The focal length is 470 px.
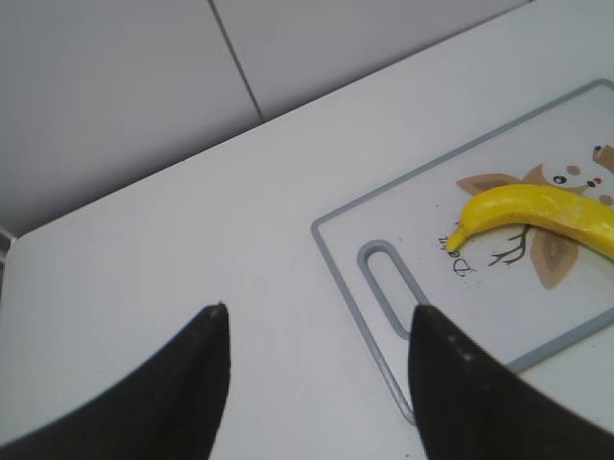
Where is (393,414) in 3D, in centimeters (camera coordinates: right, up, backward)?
(7.0, -16.4, -39.1)

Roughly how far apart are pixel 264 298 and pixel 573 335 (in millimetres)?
279

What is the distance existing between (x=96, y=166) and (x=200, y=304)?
0.856 feet

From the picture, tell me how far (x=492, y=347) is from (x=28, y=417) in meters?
0.460

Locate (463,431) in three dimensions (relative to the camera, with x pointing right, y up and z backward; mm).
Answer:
(27, -37, -82)

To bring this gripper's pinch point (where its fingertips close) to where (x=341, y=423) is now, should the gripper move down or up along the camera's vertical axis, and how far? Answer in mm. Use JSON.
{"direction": "down", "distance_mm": 142}

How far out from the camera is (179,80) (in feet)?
1.869

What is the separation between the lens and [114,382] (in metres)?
0.480

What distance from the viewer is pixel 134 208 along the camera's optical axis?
0.616m

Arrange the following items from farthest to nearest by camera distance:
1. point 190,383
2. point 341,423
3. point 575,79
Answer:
1. point 575,79
2. point 341,423
3. point 190,383

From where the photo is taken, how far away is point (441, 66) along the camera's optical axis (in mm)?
603

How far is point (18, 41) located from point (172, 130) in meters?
0.192

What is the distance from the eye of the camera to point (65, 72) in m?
0.520

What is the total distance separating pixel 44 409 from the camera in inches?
19.12

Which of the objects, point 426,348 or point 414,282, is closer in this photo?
point 426,348

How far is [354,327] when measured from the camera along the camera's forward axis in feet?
1.449

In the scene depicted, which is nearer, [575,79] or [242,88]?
[575,79]

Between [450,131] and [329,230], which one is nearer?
[329,230]

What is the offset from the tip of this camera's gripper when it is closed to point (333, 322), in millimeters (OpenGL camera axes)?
(21, -69, -330)

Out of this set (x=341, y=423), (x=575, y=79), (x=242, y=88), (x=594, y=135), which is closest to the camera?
(x=341, y=423)

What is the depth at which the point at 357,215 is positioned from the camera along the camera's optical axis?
19.85 inches

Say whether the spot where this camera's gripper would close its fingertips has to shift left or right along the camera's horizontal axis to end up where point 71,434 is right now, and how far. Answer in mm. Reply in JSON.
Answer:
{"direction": "left", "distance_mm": 35}

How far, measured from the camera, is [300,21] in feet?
1.839

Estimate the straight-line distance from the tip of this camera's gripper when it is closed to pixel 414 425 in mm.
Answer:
306

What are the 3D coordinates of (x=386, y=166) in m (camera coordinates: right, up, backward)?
(0.088, 0.057, -0.538)

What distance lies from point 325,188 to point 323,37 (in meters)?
0.193

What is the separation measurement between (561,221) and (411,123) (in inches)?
8.49
